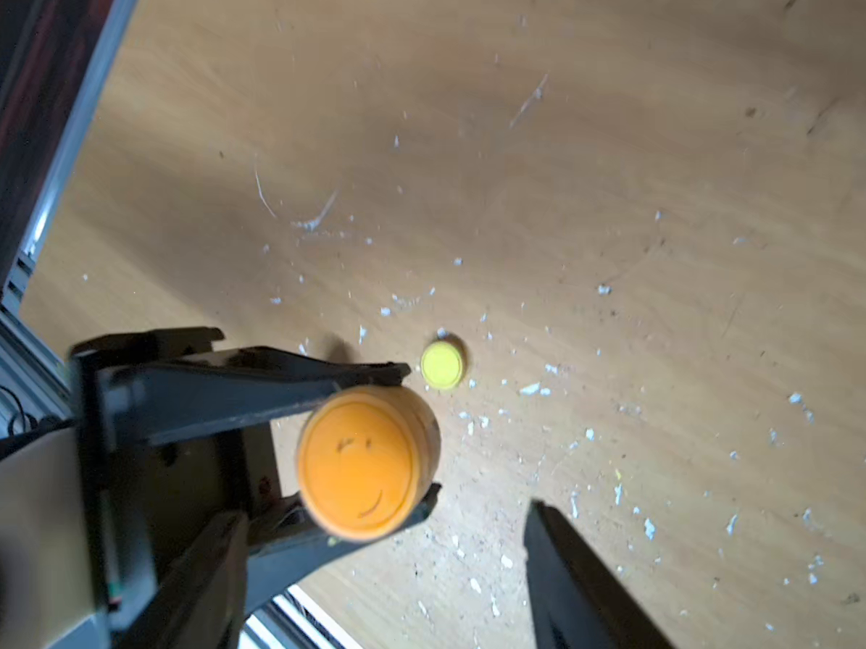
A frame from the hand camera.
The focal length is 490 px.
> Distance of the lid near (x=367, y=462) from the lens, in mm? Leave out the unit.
119
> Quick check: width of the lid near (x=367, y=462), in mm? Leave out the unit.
31
